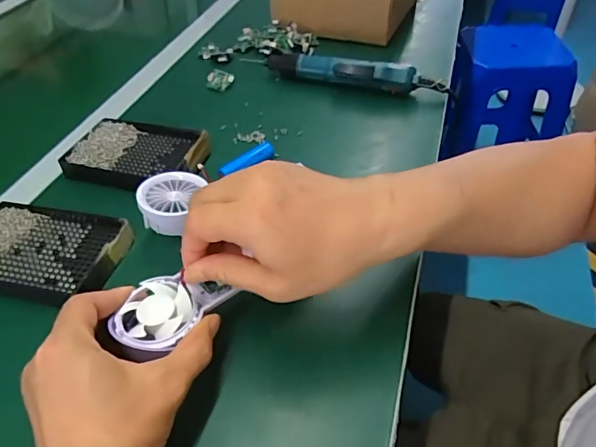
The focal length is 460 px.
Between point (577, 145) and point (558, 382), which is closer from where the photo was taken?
point (577, 145)

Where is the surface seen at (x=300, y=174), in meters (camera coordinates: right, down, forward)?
(0.002, -0.032, 0.295)

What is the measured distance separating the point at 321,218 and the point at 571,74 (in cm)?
129.2

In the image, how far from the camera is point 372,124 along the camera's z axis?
571 millimetres

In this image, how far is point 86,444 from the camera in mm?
232

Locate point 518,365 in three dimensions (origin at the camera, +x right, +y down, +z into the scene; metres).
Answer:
(0.253, 0.164, 0.535)

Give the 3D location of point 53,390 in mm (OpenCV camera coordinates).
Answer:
(-131, 89, 242)

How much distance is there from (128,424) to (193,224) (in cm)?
12.0

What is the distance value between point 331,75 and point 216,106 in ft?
0.517

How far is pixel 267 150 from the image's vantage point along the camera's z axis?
50.6 cm

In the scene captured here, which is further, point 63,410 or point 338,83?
point 338,83

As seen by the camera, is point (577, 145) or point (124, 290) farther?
point (577, 145)

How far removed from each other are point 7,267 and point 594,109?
182.5 cm

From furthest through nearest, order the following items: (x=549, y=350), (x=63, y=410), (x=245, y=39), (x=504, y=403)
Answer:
1. (x=245, y=39)
2. (x=549, y=350)
3. (x=504, y=403)
4. (x=63, y=410)

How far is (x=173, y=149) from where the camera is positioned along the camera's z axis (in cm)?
51.3

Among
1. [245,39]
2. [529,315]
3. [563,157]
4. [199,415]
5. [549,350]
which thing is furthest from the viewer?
[245,39]

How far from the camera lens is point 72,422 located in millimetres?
236

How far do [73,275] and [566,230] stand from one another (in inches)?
16.28

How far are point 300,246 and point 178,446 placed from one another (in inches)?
6.20

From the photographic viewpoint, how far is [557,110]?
51.74 inches

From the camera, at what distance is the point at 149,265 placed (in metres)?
0.438

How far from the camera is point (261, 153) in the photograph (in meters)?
0.501

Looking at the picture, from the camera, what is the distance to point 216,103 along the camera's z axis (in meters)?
0.606
